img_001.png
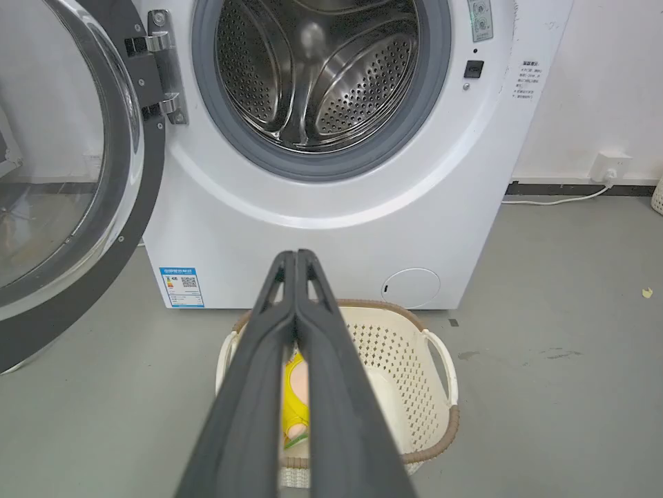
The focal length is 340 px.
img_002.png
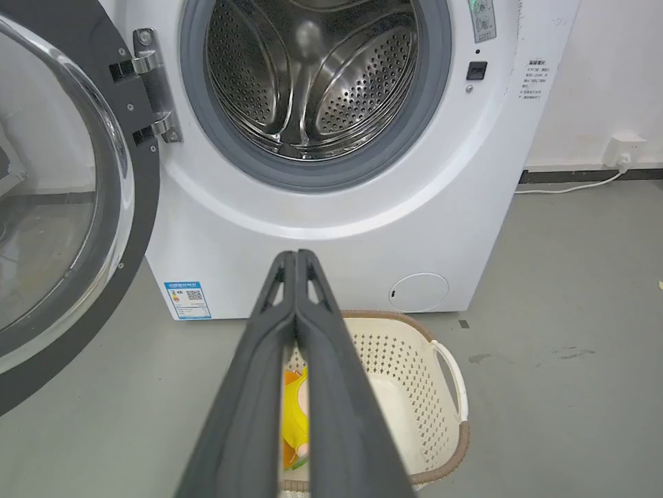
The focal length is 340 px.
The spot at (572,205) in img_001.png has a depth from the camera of 115.2 cm.
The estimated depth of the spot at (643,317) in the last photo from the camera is 73.2 cm.
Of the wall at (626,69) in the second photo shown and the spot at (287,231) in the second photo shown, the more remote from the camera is the wall at (626,69) in the second photo shown.
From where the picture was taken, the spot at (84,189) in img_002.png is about 33.8 cm away.
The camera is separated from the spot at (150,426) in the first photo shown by 51.9 cm.
